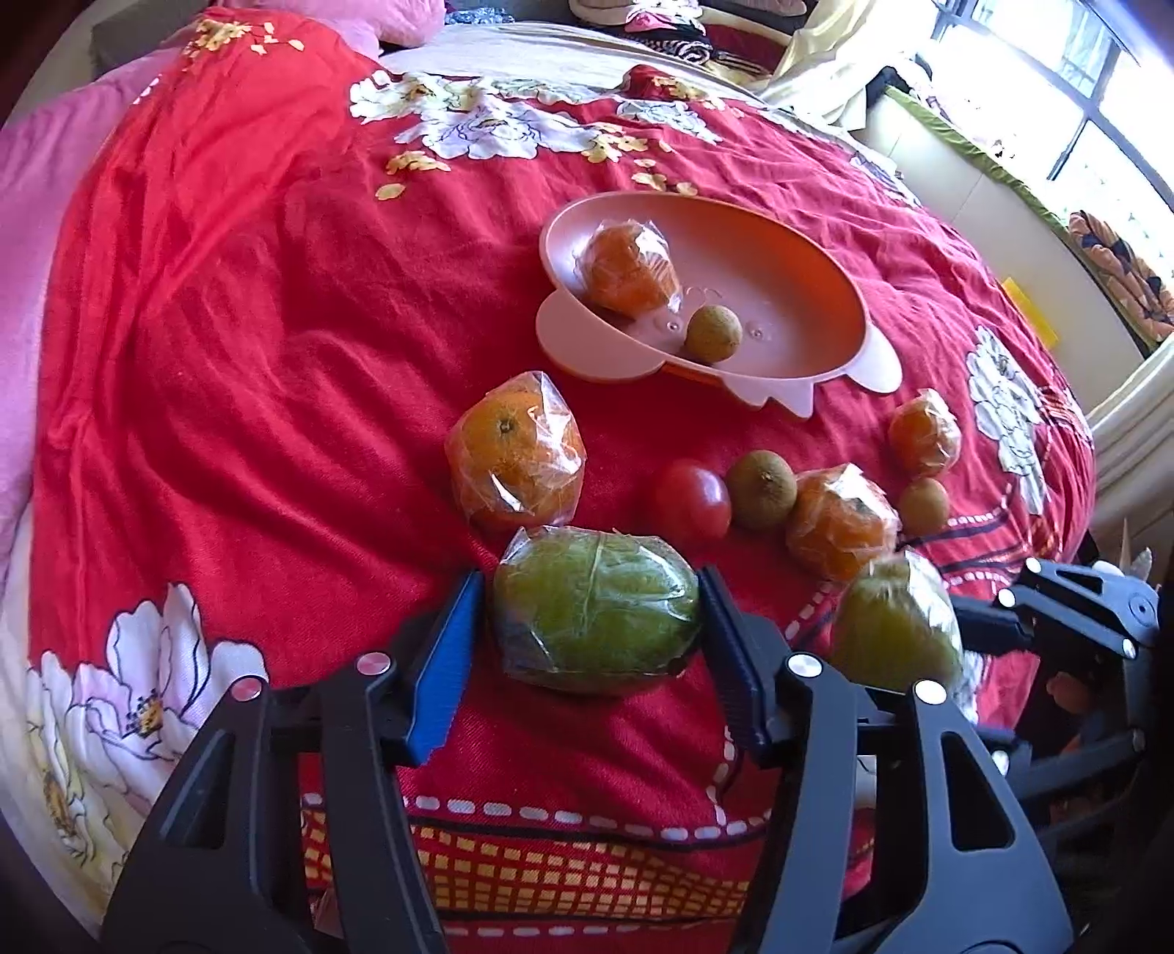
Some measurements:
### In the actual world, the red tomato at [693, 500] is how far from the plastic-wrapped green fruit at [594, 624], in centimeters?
5.4 cm

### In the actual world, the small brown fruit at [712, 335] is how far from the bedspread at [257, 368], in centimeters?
17.9 cm

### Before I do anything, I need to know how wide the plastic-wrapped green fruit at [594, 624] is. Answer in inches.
2.0 in

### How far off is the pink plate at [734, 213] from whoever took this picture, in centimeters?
21.1 cm

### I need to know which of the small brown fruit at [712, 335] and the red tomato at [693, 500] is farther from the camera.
the small brown fruit

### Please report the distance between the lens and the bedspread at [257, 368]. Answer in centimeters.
13.8 cm

